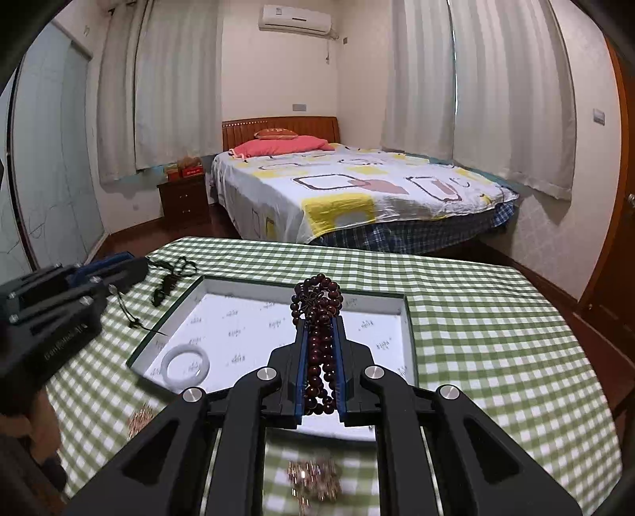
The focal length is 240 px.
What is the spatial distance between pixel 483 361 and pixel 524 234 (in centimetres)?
150.9

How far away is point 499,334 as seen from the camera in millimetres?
294

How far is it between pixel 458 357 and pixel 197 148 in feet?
8.404

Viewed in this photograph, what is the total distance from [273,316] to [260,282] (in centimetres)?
5.8

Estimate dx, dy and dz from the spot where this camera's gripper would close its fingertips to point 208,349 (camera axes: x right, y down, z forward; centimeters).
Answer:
(-15.2, 7.6, 16.1)

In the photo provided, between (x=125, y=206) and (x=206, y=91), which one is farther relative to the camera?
(x=125, y=206)

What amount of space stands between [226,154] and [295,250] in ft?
6.579

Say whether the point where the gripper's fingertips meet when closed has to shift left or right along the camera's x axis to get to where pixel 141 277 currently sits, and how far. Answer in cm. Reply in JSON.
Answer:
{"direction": "left", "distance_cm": 12.7}

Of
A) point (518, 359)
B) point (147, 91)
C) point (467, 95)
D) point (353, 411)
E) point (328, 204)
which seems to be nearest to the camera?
point (353, 411)

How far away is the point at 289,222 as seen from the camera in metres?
0.653

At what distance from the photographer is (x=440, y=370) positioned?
256 mm

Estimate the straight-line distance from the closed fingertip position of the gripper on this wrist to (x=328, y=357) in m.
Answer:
0.031

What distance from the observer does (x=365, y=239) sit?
0.700 m

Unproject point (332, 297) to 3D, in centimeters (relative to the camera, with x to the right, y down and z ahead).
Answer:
(0.6, 1.7, 13.3)

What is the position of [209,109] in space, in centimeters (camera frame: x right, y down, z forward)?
(-110.1, -153.4, 185.0)

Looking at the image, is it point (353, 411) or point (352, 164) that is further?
point (352, 164)

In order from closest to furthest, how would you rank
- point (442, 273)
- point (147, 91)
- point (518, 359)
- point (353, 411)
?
point (353, 411), point (518, 359), point (442, 273), point (147, 91)

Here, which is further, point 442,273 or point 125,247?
point 125,247

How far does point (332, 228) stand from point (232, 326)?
0.392m

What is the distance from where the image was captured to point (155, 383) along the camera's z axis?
0.200 m

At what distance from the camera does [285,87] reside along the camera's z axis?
2.211m

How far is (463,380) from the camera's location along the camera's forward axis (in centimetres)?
23.8

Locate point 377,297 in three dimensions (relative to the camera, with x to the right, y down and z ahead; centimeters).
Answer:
(8.1, 4.6, 34.3)

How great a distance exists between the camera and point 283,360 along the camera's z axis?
8.2 centimetres

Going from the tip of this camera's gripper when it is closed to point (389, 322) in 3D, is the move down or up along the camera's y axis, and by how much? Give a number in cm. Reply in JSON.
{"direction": "down", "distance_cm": 4.5}

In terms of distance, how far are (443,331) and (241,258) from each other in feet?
1.455

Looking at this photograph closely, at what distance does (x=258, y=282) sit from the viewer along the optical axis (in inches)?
14.69
